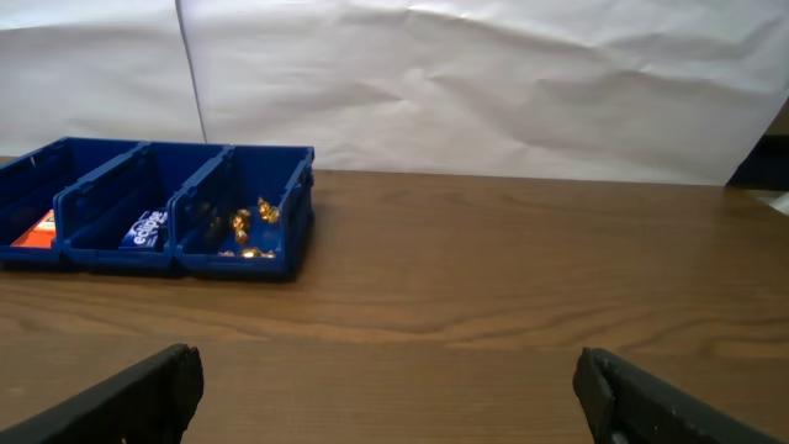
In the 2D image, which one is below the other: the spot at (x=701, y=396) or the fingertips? the spot at (x=701, y=396)
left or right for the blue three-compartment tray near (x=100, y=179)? left
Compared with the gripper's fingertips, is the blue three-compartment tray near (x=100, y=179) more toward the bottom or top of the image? top
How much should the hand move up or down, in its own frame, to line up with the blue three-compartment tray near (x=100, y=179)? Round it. down by 0.07 m
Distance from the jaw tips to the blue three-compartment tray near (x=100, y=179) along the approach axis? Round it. 0.28 m
